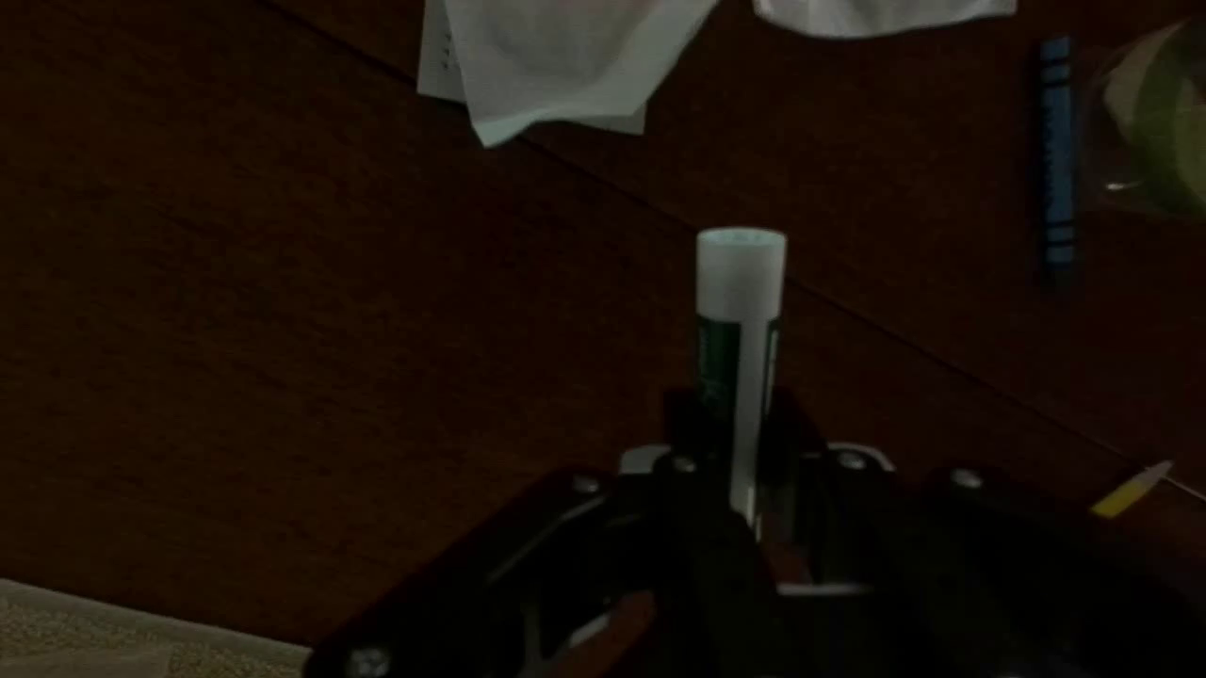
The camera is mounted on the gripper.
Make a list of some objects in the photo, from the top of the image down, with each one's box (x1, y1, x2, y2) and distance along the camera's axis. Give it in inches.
1. crumpled white paper: [428, 0, 717, 146], 7.3 in
2. white paper: [416, 0, 645, 136], 7.4 in
3. clear plastic cup: [1079, 16, 1206, 218], 8.5 in
4. blue crayon: [1039, 37, 1076, 269], 8.8 in

